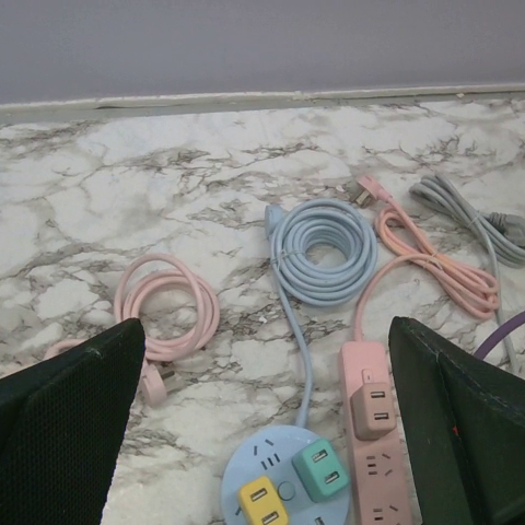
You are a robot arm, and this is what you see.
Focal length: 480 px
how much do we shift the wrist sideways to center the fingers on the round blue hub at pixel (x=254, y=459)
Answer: 2.3 centimetres to the left
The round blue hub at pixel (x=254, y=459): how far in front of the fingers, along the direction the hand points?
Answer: 5.2 centimetres
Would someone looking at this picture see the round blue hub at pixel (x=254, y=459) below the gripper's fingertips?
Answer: yes
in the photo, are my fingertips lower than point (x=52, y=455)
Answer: no
